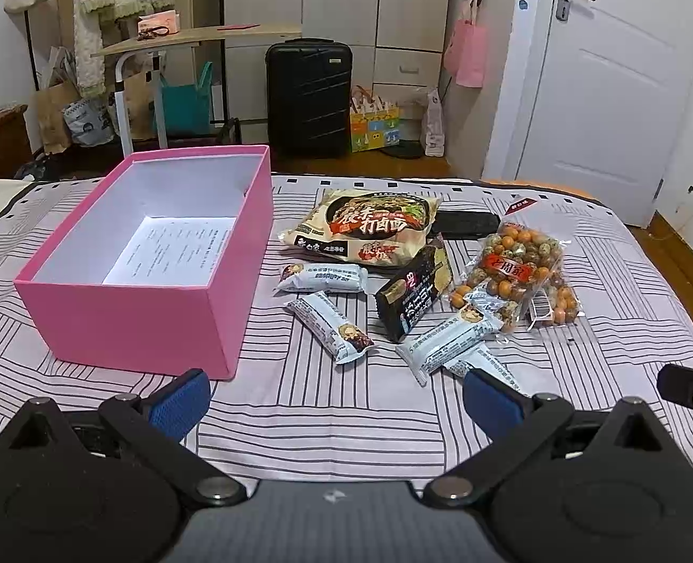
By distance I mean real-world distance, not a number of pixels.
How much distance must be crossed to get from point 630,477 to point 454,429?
0.275 m

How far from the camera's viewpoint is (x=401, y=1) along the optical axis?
1.480m

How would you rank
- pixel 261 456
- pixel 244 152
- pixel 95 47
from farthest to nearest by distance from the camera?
pixel 95 47, pixel 244 152, pixel 261 456

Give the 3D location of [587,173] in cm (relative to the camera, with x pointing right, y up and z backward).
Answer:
(100.7, 44.4, -139.2)

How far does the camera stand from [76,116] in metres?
1.312

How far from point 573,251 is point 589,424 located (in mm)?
521

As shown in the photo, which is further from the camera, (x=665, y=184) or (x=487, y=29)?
(x=665, y=184)

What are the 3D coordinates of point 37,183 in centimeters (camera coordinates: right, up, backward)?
(-66.9, 21.5, -65.3)

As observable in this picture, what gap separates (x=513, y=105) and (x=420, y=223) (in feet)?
3.655

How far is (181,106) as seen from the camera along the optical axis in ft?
4.485

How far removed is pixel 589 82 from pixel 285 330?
1.472m

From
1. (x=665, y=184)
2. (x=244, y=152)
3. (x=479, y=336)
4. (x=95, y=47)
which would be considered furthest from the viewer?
(x=665, y=184)

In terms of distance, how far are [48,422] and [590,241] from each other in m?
0.660

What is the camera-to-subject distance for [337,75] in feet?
4.872

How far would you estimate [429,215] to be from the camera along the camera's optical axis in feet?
1.580

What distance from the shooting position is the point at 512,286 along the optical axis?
395mm

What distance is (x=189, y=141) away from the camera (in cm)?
147.4

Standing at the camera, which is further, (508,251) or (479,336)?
(508,251)

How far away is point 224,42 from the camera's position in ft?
4.605

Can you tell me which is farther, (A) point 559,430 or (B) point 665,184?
(B) point 665,184

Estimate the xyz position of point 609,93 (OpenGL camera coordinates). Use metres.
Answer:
(1.024, 0.721, -1.164)

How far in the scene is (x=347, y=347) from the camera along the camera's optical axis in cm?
34.9

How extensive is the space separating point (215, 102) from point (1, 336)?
5.110ft
